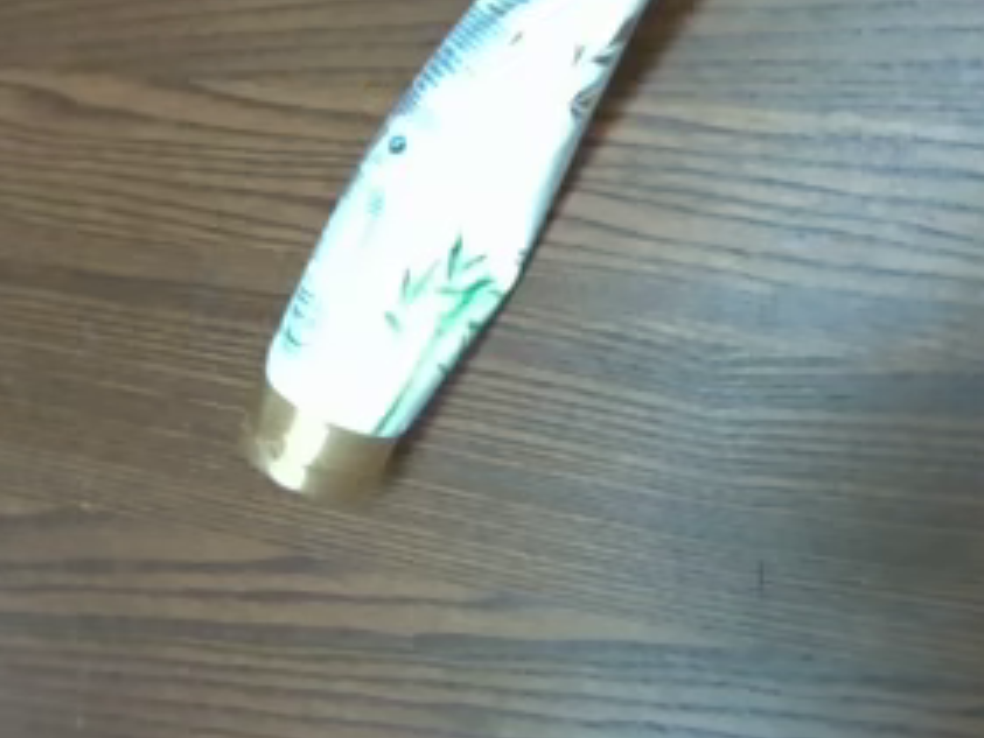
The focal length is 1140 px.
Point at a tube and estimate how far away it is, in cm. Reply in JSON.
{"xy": [442, 208], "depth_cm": 33.5}
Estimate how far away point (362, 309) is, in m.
0.338
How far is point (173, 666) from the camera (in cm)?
41.8
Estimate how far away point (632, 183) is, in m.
0.358
